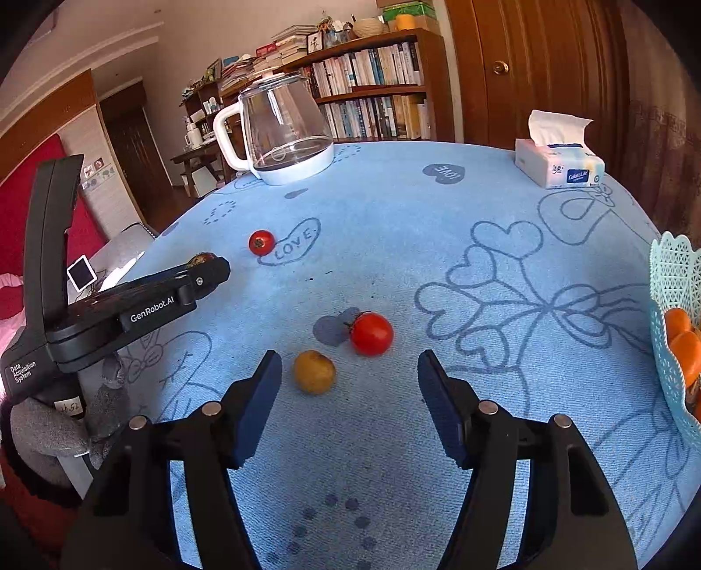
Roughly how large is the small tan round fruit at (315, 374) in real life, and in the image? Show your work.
True size ≈ 2.7 cm
Endpoints: (294, 361), (332, 385)
Size in the image = √((332 - 294)² + (385 - 361)²) = 45 px
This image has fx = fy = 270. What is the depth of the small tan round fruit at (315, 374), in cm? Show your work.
Depth = focal length × true size / size in the image = 270 × 2.7 / 45 = 16.2 cm
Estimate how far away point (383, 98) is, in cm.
103.2
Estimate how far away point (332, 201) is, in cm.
33.4
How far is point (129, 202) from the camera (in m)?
2.456
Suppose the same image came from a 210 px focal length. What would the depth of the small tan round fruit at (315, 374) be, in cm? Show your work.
Depth = focal length × true size / size in the image = 210 × 2.7 / 45 = 12.6 cm
